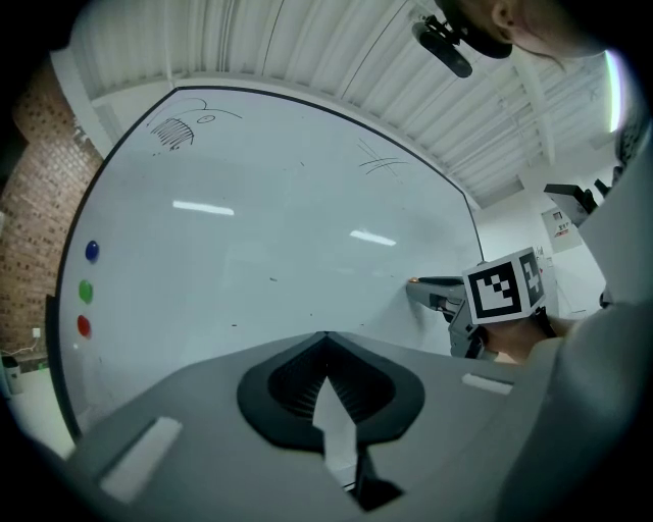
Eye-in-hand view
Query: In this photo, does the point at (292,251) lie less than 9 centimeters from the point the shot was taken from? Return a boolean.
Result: False
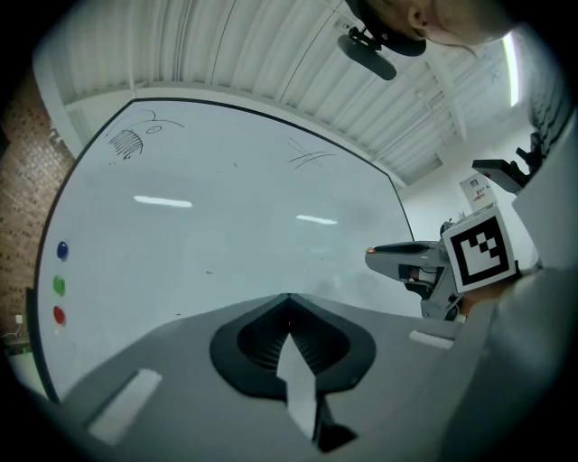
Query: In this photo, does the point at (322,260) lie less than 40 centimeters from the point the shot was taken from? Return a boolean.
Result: True
